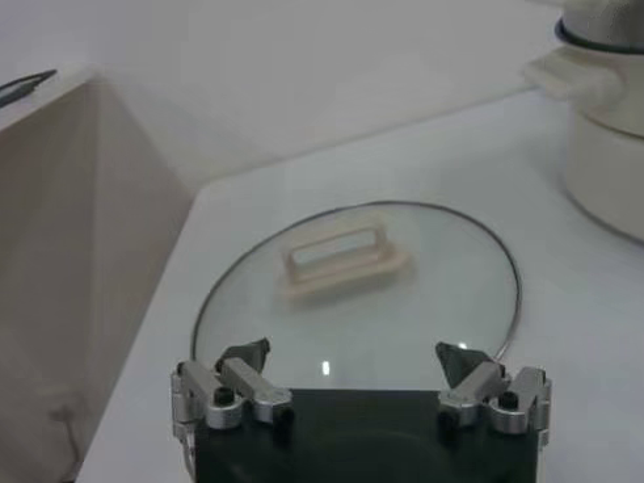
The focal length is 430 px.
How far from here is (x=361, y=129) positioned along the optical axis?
25.34 inches

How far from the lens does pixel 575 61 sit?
30.1 cm

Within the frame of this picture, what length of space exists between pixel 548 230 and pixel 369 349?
0.193 m

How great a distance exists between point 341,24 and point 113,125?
0.349 meters

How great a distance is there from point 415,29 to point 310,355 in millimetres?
460

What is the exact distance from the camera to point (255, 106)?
0.620m

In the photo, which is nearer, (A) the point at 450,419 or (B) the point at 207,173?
(A) the point at 450,419

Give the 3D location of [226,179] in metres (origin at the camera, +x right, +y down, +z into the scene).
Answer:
(-0.145, -0.094, 0.661)

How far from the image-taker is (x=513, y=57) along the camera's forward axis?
596 mm

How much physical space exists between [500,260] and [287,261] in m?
0.177

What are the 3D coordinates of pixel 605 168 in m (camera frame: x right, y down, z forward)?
(0.218, -0.056, 0.322)

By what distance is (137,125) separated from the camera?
62.5 cm

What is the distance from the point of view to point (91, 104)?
23.83 inches

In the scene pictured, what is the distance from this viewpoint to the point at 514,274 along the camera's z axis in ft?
1.111

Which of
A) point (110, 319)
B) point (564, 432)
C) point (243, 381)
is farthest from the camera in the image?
point (110, 319)

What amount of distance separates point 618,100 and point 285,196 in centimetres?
37.2

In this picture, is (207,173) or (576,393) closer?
(576,393)

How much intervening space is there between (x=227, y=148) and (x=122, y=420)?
0.420 m

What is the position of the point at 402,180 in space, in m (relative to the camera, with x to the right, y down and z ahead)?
(0.095, -0.072, 0.510)

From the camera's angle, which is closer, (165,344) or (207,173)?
(165,344)

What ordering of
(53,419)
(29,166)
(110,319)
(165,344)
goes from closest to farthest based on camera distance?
(165,344) < (29,166) < (110,319) < (53,419)

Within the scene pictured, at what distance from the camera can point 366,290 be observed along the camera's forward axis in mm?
372

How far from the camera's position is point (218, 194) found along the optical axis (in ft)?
2.029
